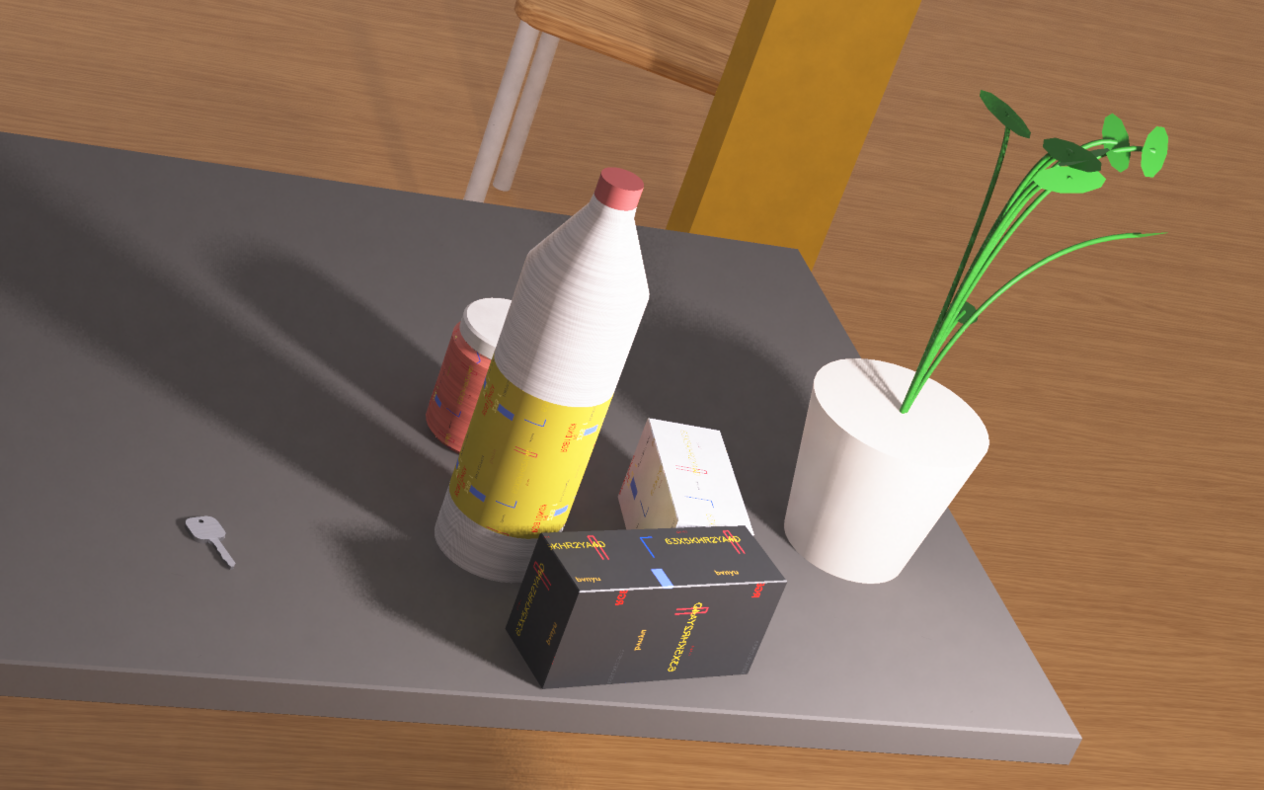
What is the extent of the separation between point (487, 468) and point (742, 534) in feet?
0.614

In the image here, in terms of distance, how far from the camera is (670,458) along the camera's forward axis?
191.0cm

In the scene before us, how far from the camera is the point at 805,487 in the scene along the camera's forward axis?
6.489ft

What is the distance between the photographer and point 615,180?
172.4 cm

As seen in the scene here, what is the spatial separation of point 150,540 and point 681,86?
2844mm

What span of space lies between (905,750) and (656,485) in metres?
0.263

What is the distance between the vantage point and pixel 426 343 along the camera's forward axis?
208.9 cm

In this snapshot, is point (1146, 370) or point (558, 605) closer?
point (558, 605)

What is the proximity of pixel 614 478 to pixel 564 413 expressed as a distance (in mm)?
243

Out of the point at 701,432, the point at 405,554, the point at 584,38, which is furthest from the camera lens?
the point at 584,38

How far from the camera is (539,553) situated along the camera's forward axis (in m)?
1.760

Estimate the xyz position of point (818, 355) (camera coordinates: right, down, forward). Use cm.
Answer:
(16.4, -3.5, 228.1)

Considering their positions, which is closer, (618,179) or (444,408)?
(618,179)

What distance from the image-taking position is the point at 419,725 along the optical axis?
2836 millimetres

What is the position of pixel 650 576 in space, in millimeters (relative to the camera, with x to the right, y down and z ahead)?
(12, 123, 1756)

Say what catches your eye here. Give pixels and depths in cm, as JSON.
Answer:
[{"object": "box", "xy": [644, 605], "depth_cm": 175.3}, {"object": "key", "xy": [209, 535], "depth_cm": 177.9}]

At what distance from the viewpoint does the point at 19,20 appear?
12.890 ft

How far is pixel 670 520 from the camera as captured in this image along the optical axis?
6.105 feet
